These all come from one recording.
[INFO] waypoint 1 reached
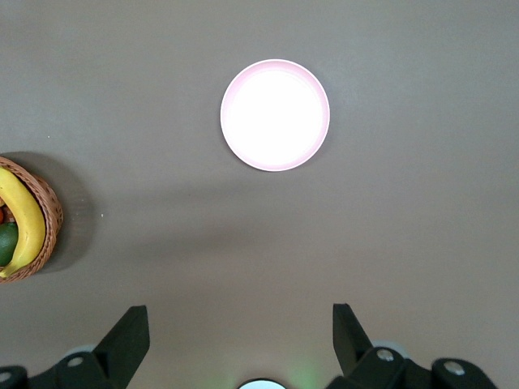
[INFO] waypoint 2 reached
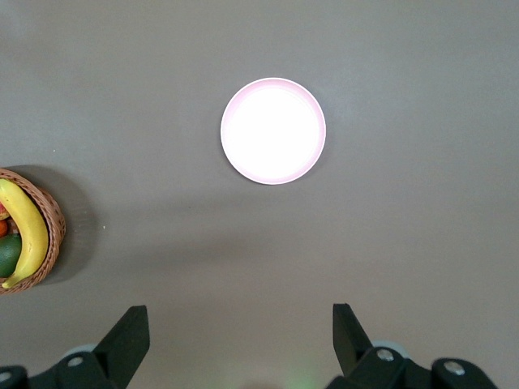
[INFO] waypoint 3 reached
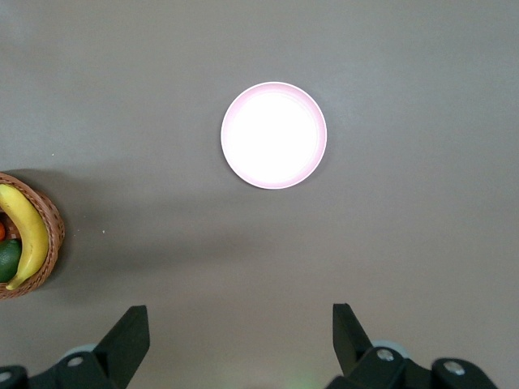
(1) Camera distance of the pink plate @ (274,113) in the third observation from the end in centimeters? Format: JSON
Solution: {"estimate_cm": 57.3}
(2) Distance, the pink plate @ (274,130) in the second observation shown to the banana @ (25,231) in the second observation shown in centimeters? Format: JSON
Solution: {"estimate_cm": 49.6}
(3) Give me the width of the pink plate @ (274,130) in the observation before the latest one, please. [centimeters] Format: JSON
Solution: {"estimate_cm": 19.7}
